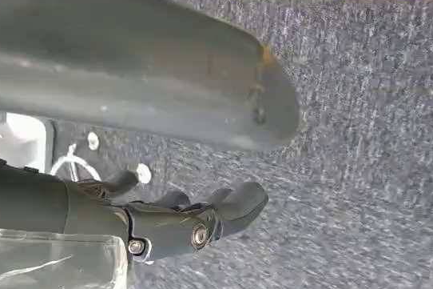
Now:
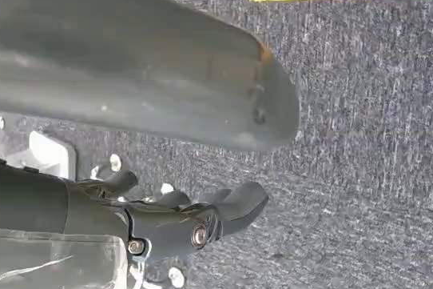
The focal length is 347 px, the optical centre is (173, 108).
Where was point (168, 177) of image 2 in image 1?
[145, 158]
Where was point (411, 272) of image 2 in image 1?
[363, 256]
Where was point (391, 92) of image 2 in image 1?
[360, 89]
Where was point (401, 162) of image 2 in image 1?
[363, 156]
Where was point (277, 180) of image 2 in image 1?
[248, 166]
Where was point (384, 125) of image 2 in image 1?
[351, 120]
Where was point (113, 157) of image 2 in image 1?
[91, 135]
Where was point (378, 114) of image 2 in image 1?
[346, 110]
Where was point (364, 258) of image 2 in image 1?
[322, 243]
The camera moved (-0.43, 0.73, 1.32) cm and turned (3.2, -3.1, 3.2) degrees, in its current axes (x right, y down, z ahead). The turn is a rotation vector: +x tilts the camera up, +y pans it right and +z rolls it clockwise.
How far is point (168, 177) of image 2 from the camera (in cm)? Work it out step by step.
Same point in image 1: (145, 158)
Lens distortion: small
Corrected for the turn = (145, 158) rotated by (-3.2, 3.1, -3.2) degrees = (167, 179)
Disparity in y = 179 − 177 = 2 px, too small to triangulate
Depth by eye ≈ 76.1 cm
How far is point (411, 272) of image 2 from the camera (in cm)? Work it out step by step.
Same point in image 1: (363, 256)
Lens distortion: small
Corrected for the turn = (363, 256) rotated by (-3.2, 3.1, -3.2) degrees = (403, 273)
Disparity in x = 403 − 411 = -8 px, too small to triangulate
Depth by eye ≈ 48.4 cm
